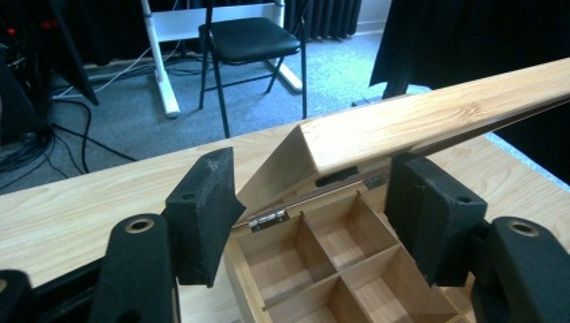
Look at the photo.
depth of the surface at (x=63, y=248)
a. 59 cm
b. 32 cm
b
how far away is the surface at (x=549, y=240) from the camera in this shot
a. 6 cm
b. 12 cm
a
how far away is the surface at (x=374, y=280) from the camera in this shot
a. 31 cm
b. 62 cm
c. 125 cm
a
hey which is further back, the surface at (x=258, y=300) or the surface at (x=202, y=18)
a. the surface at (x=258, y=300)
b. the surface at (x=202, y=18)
b
